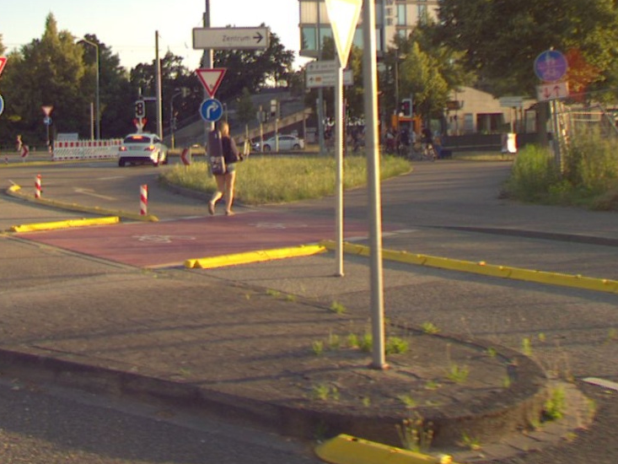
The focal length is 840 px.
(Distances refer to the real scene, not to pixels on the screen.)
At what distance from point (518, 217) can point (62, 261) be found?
25.3ft

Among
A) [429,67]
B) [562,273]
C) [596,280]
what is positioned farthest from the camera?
[429,67]

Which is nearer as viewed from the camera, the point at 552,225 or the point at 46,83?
the point at 552,225

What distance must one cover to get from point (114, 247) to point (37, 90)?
67.8 meters

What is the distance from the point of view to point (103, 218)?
1494cm

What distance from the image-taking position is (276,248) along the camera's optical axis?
35.6 ft

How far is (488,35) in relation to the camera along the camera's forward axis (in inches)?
1805

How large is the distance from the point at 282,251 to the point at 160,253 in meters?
1.51

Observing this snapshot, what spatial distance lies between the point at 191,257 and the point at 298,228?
363cm

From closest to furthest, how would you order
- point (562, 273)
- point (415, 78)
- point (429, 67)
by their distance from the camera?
1. point (562, 273)
2. point (415, 78)
3. point (429, 67)

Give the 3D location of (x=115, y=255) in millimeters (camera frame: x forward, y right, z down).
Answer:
(10054, -2334, 288)

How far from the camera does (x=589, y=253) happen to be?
1064cm

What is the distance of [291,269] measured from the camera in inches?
358

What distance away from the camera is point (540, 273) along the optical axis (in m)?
8.67

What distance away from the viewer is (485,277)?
884cm

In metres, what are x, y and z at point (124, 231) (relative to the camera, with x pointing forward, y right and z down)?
(12.65, -2.81, 0.02)

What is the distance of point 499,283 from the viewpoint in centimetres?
856

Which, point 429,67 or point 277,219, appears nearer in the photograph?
point 277,219

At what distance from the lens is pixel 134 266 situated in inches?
362

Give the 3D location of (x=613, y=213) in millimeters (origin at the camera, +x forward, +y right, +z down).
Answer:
(14273, 4578, -345)

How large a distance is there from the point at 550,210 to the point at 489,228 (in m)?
2.45

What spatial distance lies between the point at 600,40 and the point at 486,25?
511 cm
